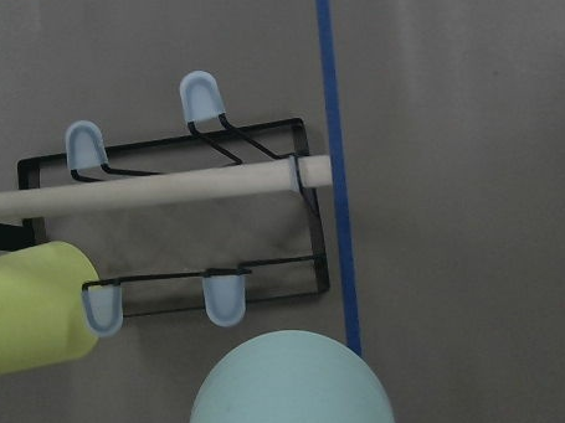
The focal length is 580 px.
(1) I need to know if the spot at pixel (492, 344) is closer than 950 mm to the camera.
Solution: yes
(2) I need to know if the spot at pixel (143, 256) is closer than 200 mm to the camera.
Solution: no
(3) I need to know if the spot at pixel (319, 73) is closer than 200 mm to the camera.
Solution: no
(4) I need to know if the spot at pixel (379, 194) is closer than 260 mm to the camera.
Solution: no
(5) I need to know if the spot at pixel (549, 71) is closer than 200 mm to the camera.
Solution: no
